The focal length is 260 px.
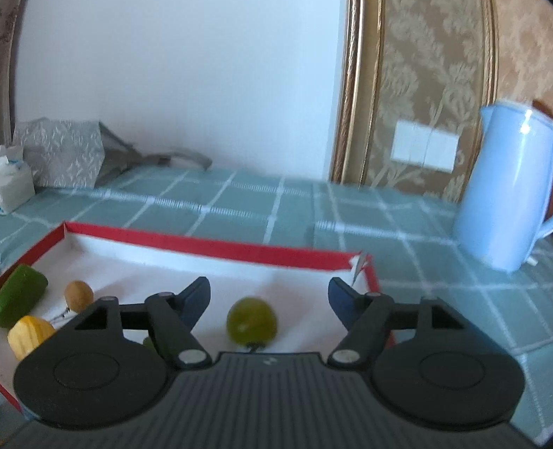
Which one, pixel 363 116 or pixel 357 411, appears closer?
pixel 357 411

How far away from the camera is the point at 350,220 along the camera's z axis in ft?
1.20

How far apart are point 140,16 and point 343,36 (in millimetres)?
556

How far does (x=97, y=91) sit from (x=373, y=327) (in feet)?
2.89

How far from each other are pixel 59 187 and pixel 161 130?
0.34 m

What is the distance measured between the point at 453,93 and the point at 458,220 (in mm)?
335

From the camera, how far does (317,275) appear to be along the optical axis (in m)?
0.23

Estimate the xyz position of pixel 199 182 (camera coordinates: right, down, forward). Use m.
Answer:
(-0.134, -0.072, 0.436)

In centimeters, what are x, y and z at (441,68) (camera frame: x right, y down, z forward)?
(38.0, -35.0, 42.6)

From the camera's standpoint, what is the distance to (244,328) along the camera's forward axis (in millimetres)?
155

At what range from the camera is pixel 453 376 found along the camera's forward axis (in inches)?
1.68

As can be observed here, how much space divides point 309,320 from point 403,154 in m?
0.48

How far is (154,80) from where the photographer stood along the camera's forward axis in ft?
1.88

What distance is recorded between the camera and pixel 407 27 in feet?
1.29

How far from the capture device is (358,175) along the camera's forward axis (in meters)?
0.56

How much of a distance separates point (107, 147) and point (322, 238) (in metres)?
0.39

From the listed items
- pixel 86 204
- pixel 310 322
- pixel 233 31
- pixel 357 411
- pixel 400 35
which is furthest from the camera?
pixel 233 31

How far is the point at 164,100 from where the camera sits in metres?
0.60

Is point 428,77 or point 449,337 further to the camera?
point 428,77

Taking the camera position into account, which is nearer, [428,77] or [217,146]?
[428,77]

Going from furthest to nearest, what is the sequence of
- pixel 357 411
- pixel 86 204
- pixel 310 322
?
pixel 86 204, pixel 310 322, pixel 357 411

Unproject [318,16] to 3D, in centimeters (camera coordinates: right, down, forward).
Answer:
(10.8, -50.1, 47.9)

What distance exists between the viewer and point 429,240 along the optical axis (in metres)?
0.34
